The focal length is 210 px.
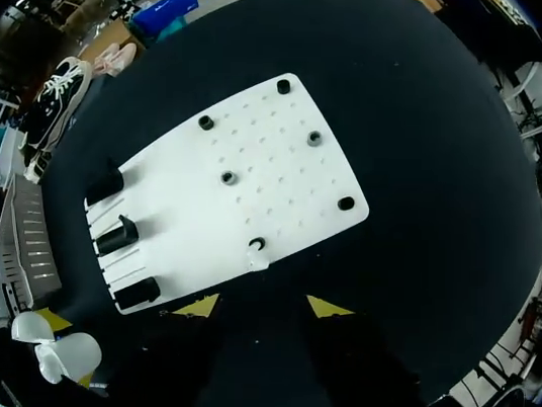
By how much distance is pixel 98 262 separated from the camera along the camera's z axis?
0.203 metres

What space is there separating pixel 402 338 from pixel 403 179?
170 millimetres

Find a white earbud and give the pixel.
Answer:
(257, 258)

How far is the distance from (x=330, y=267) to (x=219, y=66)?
0.243 m

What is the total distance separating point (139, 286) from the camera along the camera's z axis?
0.166 metres

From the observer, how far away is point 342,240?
0.585 ft

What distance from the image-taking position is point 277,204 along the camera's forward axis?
0.588 feet

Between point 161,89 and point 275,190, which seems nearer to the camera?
point 275,190

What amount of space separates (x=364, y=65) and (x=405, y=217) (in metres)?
0.171

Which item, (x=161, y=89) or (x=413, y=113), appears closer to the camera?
(x=413, y=113)

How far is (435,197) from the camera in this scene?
171 millimetres

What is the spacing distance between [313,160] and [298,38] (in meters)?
0.162

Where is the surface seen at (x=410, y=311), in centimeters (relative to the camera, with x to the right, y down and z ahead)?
(14.6, 10.9, 16.6)

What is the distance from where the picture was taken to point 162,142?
0.641 ft

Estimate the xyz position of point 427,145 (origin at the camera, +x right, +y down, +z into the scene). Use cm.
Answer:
(16.5, -6.4, 17.6)

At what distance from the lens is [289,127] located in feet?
0.602

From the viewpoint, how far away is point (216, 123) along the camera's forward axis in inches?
7.50
